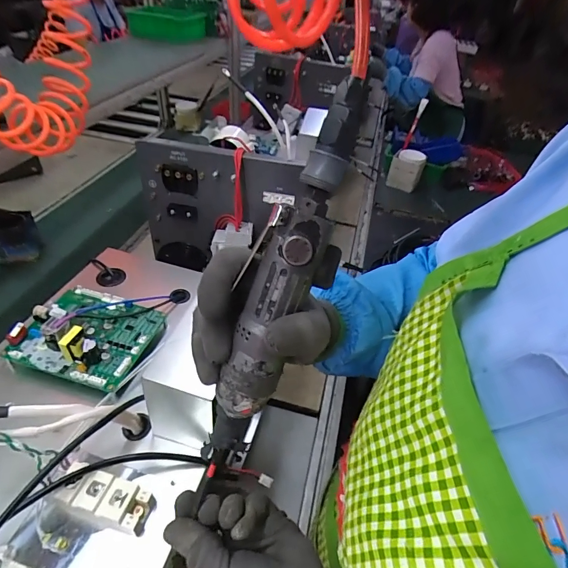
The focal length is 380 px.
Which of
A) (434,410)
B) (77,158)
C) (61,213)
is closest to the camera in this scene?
(434,410)

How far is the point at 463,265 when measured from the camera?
28.0cm

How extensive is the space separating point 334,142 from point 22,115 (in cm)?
57.0

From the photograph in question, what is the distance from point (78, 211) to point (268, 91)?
0.711m

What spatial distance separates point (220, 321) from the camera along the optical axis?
0.241 meters

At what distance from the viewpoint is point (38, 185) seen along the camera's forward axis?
4.689 feet

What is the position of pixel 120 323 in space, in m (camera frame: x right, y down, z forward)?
(-0.212, 0.051, 0.494)

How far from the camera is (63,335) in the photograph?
0.439 meters

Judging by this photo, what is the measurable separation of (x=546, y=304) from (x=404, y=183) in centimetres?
129.9

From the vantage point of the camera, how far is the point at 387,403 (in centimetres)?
25.4

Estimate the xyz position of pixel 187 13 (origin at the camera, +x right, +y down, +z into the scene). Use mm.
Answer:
(-307, -864, 1219)

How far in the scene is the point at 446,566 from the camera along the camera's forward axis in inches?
6.93

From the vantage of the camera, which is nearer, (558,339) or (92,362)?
(558,339)

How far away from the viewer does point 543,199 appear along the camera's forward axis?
0.261 metres

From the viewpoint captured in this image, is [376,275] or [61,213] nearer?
[376,275]

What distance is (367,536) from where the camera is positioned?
0.718 ft

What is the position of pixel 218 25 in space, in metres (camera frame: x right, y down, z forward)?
(-0.248, -0.975, 1.438)

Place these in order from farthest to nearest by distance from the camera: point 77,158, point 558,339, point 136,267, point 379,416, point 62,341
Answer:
point 77,158 → point 136,267 → point 62,341 → point 379,416 → point 558,339

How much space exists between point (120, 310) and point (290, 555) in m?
0.357

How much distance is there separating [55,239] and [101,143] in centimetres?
55.8

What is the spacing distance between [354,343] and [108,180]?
44.26 inches

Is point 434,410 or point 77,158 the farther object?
point 77,158

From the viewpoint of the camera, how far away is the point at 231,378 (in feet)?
0.824
